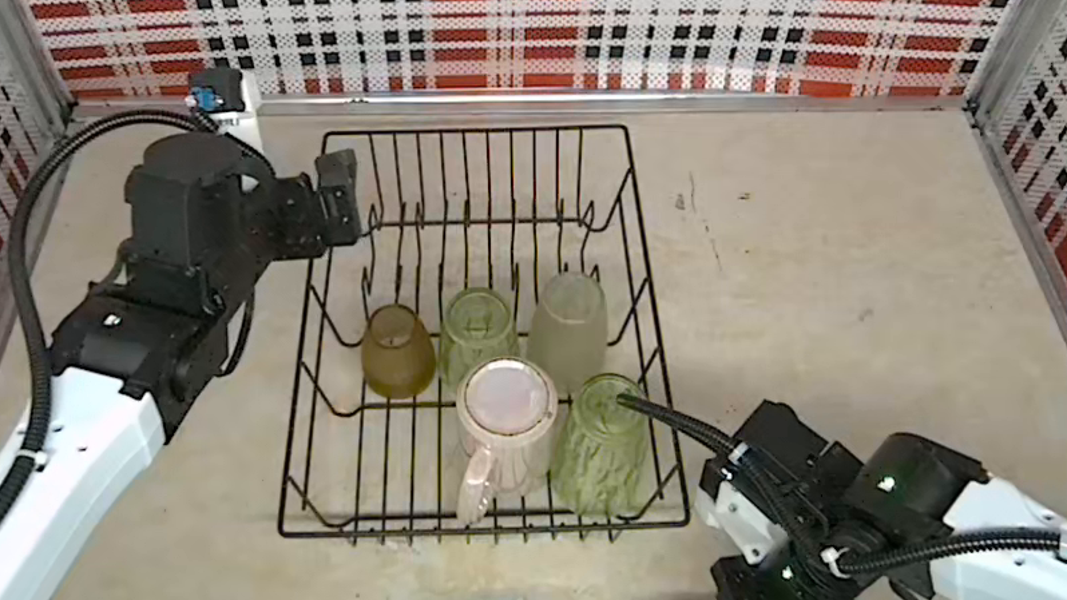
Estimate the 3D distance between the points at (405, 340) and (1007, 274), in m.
0.668
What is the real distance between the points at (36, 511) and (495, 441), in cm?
42.3
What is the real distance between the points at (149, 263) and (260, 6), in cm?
66.7
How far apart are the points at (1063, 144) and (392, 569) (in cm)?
88.3
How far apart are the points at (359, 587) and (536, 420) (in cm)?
22.7
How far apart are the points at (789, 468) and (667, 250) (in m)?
0.473
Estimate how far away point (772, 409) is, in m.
0.660
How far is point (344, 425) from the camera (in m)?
0.958
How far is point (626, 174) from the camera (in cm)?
102.3
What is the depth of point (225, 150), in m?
0.594
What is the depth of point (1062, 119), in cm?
112.3
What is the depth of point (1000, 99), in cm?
122.6
